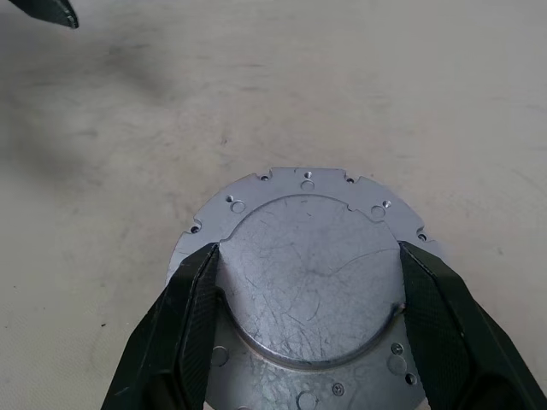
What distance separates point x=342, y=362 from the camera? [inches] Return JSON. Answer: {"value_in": 3.3}
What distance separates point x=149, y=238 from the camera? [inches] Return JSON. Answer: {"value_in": 5.6}
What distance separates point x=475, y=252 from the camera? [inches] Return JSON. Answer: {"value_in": 5.2}
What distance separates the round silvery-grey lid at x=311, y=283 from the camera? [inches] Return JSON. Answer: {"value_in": 3.8}
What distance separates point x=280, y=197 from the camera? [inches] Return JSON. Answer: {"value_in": 4.3}
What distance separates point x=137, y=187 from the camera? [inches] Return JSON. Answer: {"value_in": 6.1}
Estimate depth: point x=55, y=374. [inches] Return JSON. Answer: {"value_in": 4.5}
